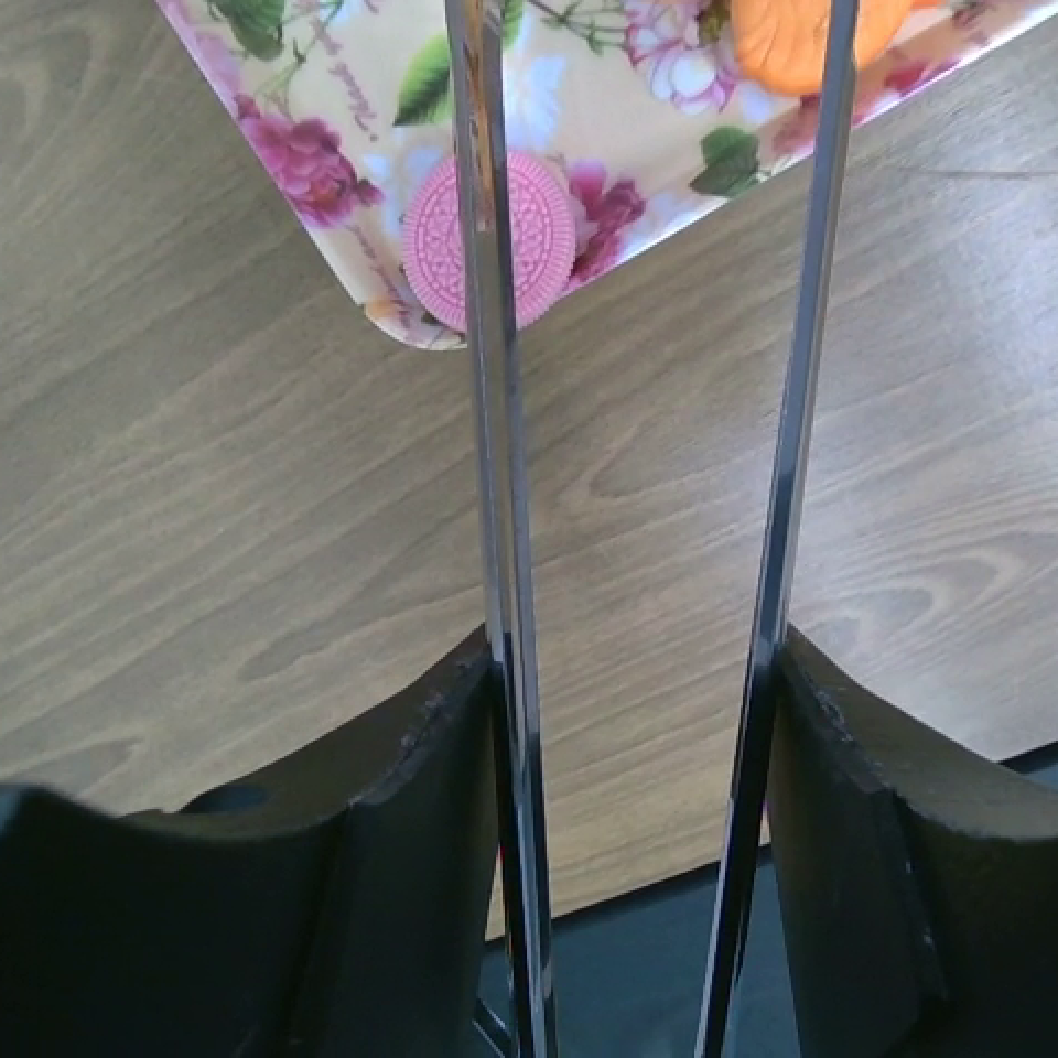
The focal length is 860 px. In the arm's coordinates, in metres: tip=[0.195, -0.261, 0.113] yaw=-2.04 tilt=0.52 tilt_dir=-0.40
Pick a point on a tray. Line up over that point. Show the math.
Tray: pixel (336, 87)
Spot straight below the gripper: (653, 469)
Gap right in the image ≈ -0.076 m
Gap up in the image ≈ 0.099 m
Image right, in the arm's axes = (cos(yaw), sin(yaw)) = (cos(-2.04), sin(-2.04)) = (-0.452, -0.892)
Image up, in the arm's axes = (-sin(yaw), cos(yaw)) = (0.892, -0.452)
Move = gap right × image right + gap up × image up = -0.076 × (-0.452, -0.892) + 0.099 × (0.892, -0.452) = (0.123, 0.023) m
Target = tip + move = (0.195, -0.261) + (0.123, 0.023) = (0.318, -0.238) m
Distance to move = √(0.123² + 0.023²) = 0.125 m
Lined up before the move (within 0.02 m)? 0.125 ≥ 0.02, so no
